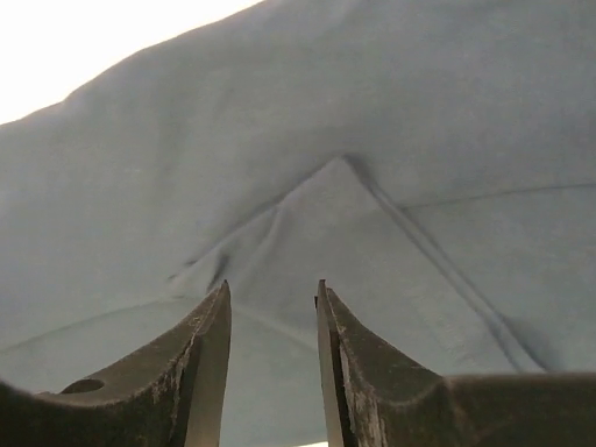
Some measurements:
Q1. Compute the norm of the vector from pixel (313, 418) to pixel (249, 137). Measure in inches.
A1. Looks like 6.1 inches.

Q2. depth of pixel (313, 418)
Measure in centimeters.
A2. Looks like 24.8 centimeters.

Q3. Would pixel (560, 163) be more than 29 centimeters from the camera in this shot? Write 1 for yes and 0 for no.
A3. 0

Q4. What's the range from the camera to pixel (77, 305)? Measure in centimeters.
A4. Estimated at 26.3 centimeters.

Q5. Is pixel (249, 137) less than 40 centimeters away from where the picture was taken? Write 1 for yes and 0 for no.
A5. 1

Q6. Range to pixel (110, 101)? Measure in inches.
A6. Somewhere near 9.0 inches.

